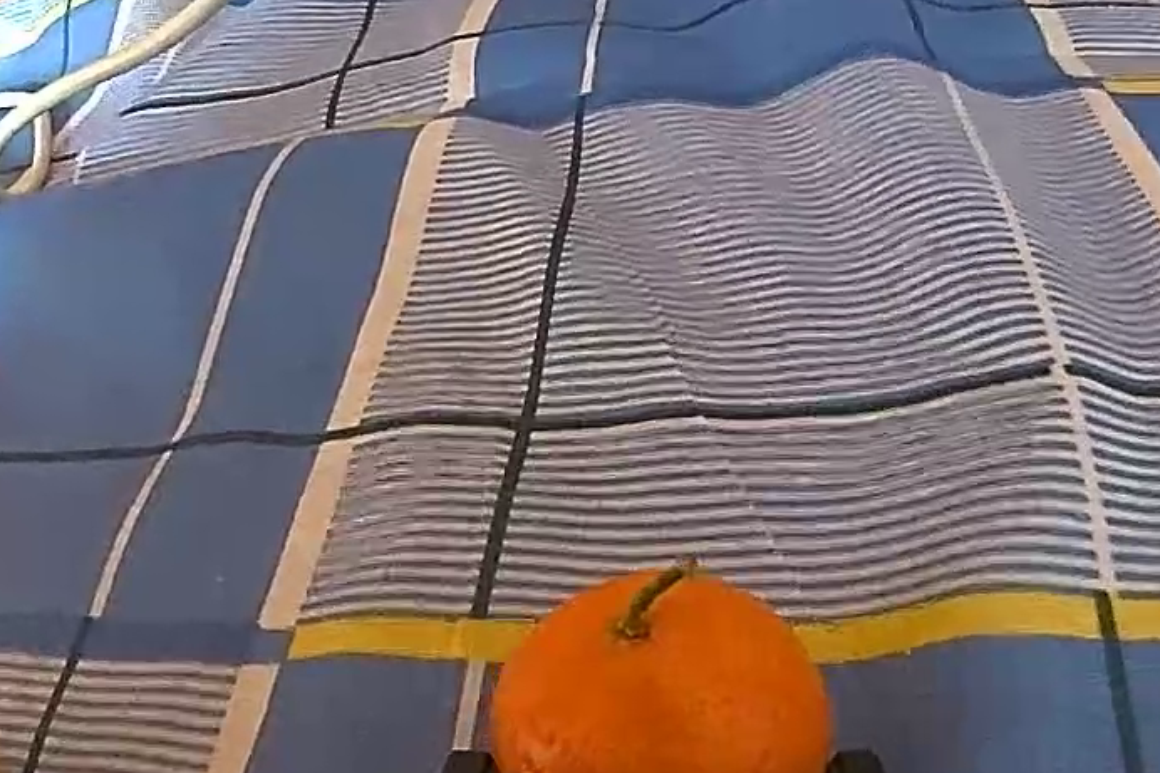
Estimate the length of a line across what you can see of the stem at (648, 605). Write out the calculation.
Physical size ≈ 1.3 cm
Endpoints: (621, 640), (689, 556)
Size in the image = √((689 − 621)² + (640 − 556)²) = 108 px
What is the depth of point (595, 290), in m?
0.202
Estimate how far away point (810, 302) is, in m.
0.190
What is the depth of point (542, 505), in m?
0.169
